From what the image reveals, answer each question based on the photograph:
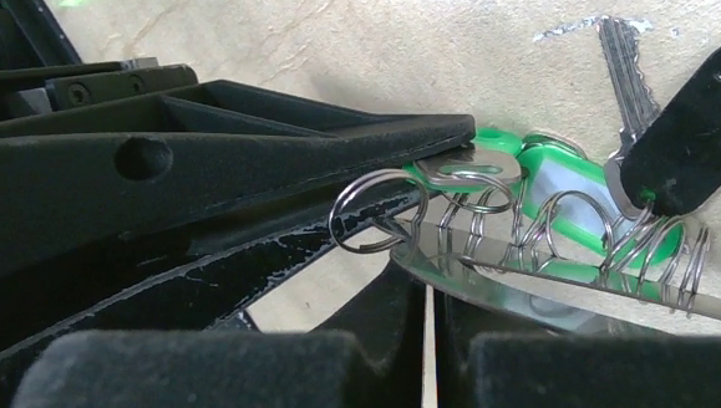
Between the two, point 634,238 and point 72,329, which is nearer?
point 72,329

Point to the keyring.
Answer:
(701, 258)

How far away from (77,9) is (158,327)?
0.814ft

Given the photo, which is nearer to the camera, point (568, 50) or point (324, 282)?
point (568, 50)

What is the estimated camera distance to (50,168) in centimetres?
9.4

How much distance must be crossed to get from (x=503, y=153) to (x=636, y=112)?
0.119 feet

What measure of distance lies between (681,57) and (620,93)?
0.02 m

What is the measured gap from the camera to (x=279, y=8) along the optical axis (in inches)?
7.80

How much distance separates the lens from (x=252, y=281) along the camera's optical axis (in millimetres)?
117

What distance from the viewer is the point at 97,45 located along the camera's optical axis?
0.29 metres

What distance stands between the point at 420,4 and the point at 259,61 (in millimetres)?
81

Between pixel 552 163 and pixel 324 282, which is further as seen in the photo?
pixel 324 282

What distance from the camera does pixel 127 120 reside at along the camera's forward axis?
13.1 centimetres

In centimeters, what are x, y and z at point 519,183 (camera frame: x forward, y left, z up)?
(15.2, -4.6, 0.6)

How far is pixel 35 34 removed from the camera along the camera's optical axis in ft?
1.05

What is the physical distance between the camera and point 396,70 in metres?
0.17

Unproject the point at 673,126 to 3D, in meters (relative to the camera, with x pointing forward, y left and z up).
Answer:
(0.120, -0.075, 0.019)

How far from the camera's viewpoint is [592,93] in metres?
0.13
